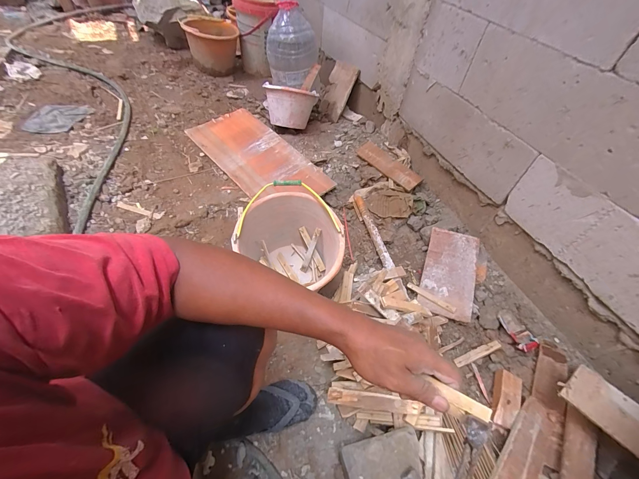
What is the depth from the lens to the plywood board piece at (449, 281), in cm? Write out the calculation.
Opposite edges: (456, 232), (443, 316)
Real size across the view ≈ 29.3 cm
Size in pixels = √((456 - 443)² + (316 - 232)²) = 85 px
Focal length ≈ 280 px
Depth = focal length × real size / size in pixels = 280 × 29.3 / 85 = 96.5 cm
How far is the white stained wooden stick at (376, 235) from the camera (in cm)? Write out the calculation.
Opposite edges: (354, 193), (390, 269)
Real size across the view ≈ 31.5 cm
Size in pixels = √((390 - 354)² + (269 - 193)²) = 84 px
Depth = focal length × real size / size in pixels = 280 × 31.5 / 84 = 105.0 cm
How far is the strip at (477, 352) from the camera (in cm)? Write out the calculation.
Opposite edges: (455, 364), (500, 343)
Real size across the view ≈ 14.8 cm
Size in pixels = √((500 - 455)² + (364 - 343)²) = 50 px
Depth = focal length × real size / size in pixels = 280 × 14.8 / 50 = 82.9 cm
